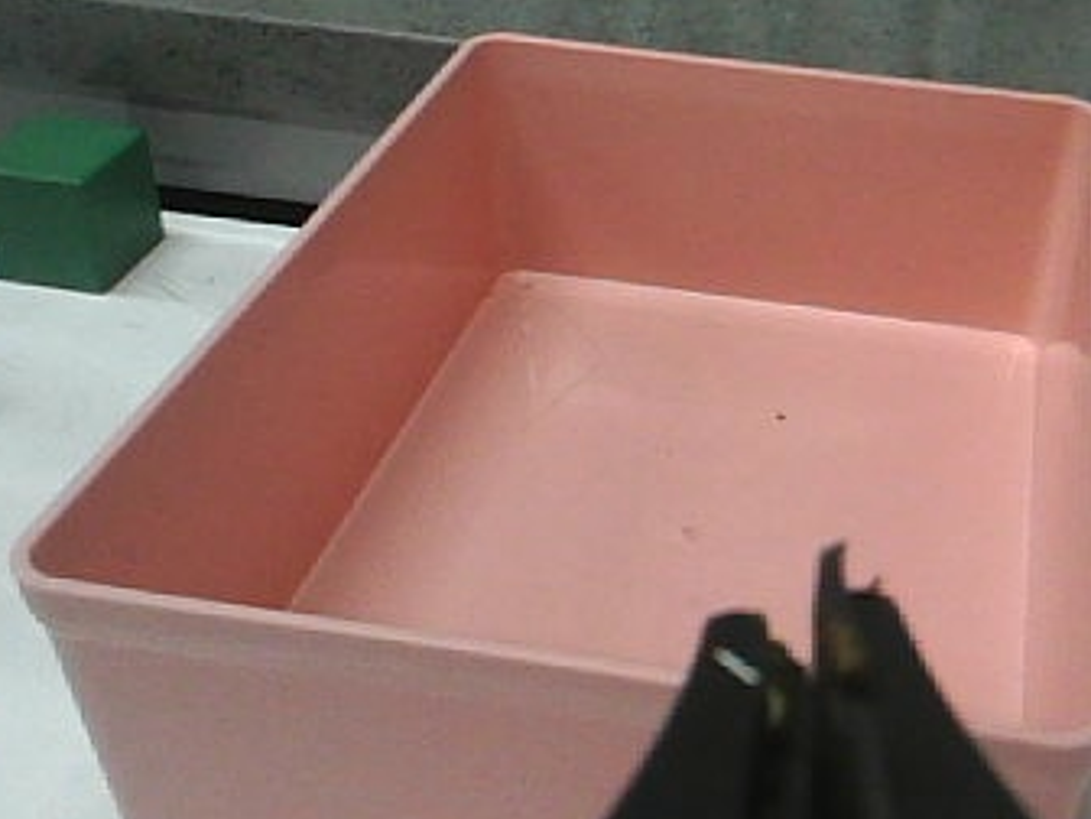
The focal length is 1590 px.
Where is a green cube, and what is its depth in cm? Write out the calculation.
Pixel: (66, 190)
Edge pixels: (63, 118), (63, 284)
Size in the image = 284 - 118 = 166 px
True size ≈ 6.6 cm
Depth = focal length * true size / size in the image = 1590 * 6.6 / 166 = 63.2 cm
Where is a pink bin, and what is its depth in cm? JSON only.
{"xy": [644, 326], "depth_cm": 61.7}
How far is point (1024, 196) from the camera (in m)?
0.595
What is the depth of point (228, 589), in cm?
44.0
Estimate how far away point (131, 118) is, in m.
0.663
